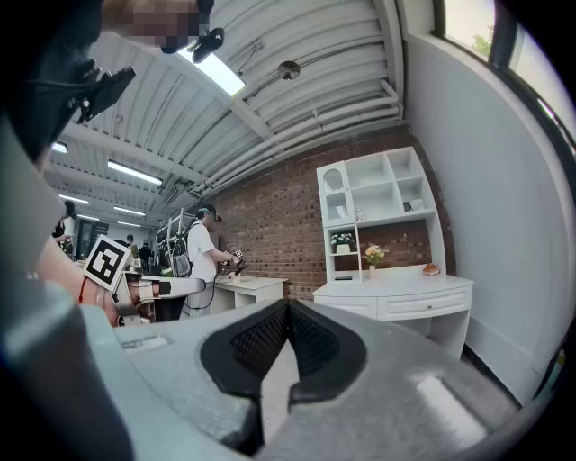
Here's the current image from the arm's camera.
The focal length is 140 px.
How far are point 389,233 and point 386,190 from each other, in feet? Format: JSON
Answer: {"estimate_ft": 1.4}
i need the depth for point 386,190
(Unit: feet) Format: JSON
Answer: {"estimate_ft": 3.8}
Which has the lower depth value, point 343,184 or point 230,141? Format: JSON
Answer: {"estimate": "point 343,184"}
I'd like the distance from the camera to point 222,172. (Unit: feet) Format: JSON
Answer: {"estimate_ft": 7.1}
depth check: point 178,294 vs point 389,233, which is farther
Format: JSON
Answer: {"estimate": "point 389,233"}
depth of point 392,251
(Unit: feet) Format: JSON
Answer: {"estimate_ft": 3.8}
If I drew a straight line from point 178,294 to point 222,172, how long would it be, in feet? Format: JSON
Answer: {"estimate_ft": 8.2}
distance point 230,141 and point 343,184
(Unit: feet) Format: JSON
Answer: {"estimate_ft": 6.6}
